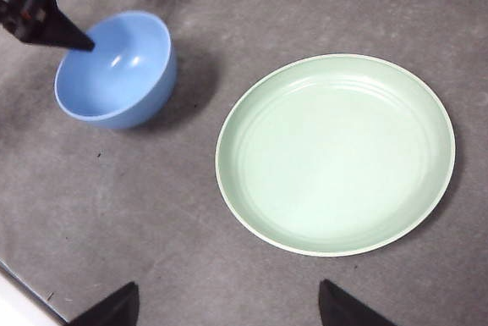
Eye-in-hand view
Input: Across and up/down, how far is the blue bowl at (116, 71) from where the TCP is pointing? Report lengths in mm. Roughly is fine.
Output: 135 mm left and 52 mm up should do it.
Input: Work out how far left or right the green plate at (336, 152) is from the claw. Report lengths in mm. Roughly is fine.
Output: Roughly 99 mm right for the green plate at (336, 152).
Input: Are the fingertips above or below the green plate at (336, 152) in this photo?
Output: The fingertips appear below the green plate at (336, 152) in the photo.
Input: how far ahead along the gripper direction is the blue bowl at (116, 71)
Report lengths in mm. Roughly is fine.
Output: 383 mm or so.
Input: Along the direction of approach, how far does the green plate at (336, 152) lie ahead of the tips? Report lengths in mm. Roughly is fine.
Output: 239 mm forward.
